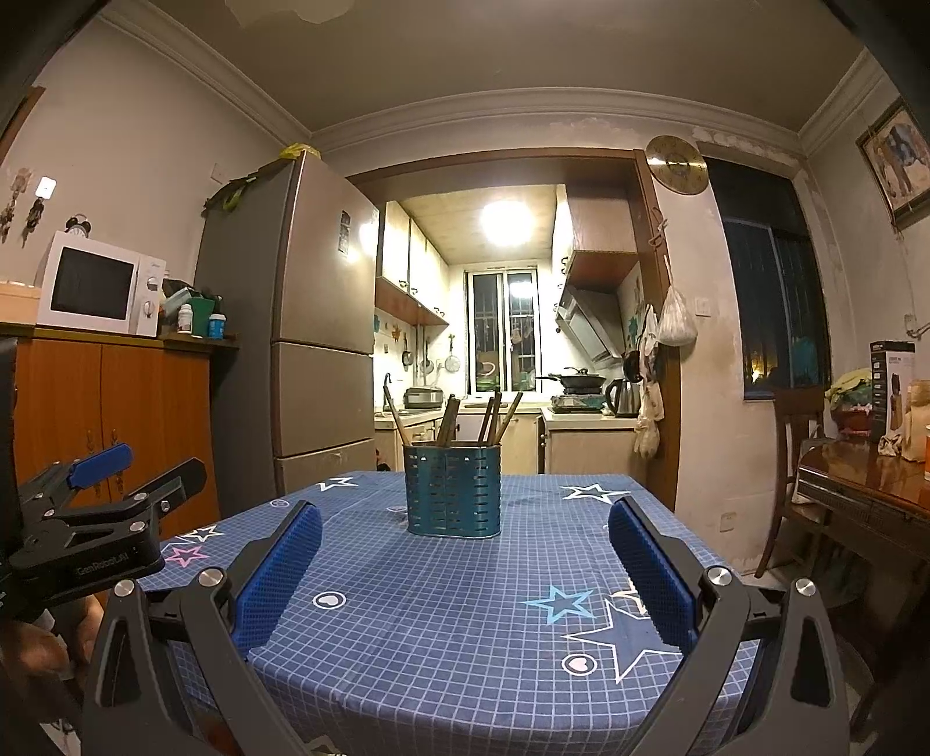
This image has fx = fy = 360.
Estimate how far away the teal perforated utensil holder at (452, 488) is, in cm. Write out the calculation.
True size ≈ 14.0 cm
Edges: (406, 490), (500, 490)
Apparent size = 500 − 406 = 94 px
Depth = focal length × true size / apparent size = 360 × 14.0 / 94 = 53.6 cm
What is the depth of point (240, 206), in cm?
104.6
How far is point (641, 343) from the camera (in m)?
1.480
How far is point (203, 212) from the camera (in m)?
1.106
